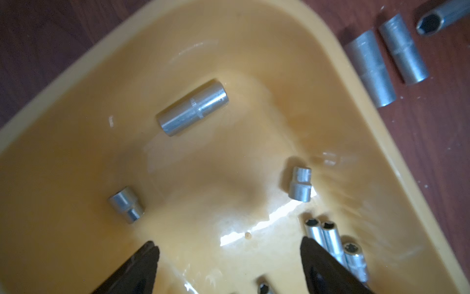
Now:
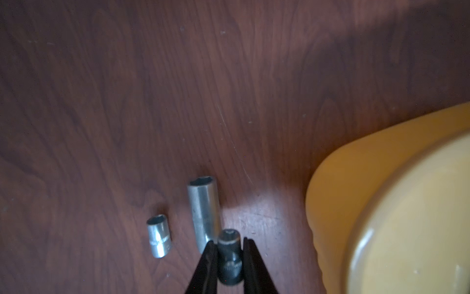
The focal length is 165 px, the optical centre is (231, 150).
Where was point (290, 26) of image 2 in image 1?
[44, 63]
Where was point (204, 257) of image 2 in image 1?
on the gripper
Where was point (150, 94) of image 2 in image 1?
out of view
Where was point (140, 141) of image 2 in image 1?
out of view
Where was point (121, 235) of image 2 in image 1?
out of view
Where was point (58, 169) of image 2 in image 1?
out of view
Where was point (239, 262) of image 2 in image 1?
moved
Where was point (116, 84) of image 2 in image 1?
out of view
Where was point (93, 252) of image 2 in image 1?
out of view
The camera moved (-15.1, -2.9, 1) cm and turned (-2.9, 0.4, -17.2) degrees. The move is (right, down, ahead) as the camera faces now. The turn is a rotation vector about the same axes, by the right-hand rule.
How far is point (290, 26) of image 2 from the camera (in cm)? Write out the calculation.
In image 1: (44, 63)
Lens distortion: small, but non-square pixels can throw off triangulation
Depth: about 10.5 cm
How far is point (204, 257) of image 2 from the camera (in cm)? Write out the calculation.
In image 1: it moves with the camera, so can't triangulate
Depth: about 7.6 cm
